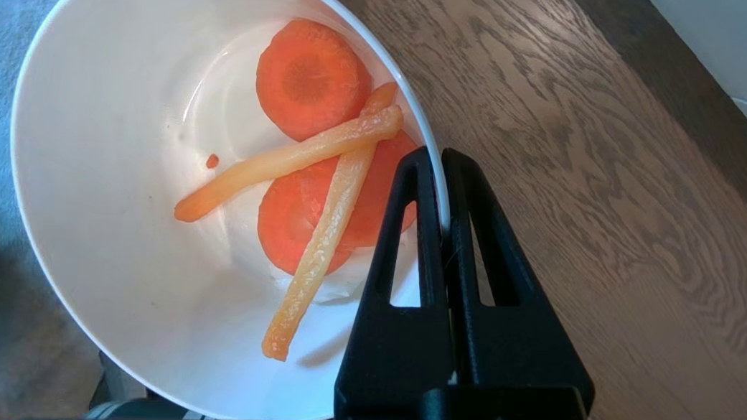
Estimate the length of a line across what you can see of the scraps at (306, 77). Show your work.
Actual size ≈ 3.3 cm
Edge pixels: (273, 37), (342, 122)
Size in pixels = sqrt((342 - 273)^2 + (122 - 37)^2) = 109 px
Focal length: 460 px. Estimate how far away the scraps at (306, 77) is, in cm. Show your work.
Depth = focal length * actual size / size in pixels = 460 * 3.3 / 109 = 13.9 cm
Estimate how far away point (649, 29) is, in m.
0.640
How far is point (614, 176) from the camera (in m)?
0.716
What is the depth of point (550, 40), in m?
0.662
